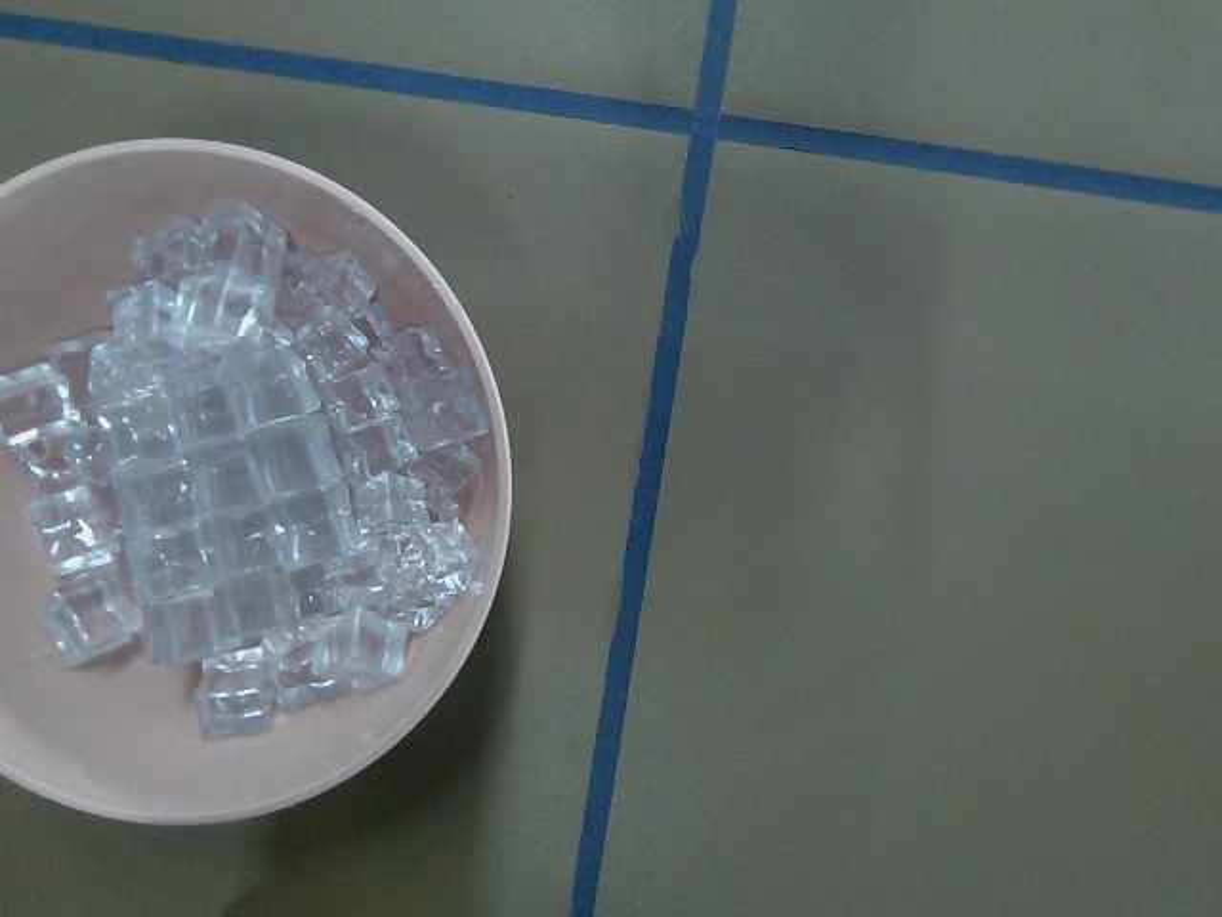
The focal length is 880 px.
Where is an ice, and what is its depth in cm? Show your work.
Position in the image: (235, 696)
Edge pixels: (227, 652), (242, 734)
Apparent size = sqrt((242 - 227)^2 + (734 - 652)^2) = 83 px
True size: about 2.9 cm
Distance from the camera = focal length * true size / apparent size = 880 * 2.9 / 83 = 30.7 cm
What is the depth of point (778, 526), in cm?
35.2
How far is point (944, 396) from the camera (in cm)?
34.9
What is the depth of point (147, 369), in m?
0.294
